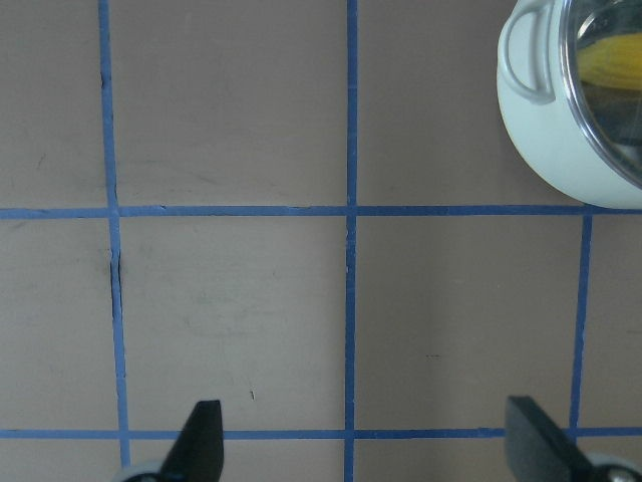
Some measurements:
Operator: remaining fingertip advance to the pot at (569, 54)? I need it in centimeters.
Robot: 17.8 cm.
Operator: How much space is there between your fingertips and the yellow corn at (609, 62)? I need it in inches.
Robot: 14.2 in.
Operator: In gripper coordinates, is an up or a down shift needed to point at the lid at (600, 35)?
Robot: Up.
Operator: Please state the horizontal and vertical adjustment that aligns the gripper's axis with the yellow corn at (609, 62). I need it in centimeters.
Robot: 21.6 cm to the right; 17.9 cm up.
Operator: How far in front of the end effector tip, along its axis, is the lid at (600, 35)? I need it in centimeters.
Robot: 25.6 cm.
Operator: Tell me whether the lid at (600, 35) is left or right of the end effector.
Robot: Right.
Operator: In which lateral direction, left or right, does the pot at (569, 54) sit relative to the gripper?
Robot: Right.
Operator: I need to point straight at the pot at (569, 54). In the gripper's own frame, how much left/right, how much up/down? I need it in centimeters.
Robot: 15.8 cm to the right; 17.0 cm up.
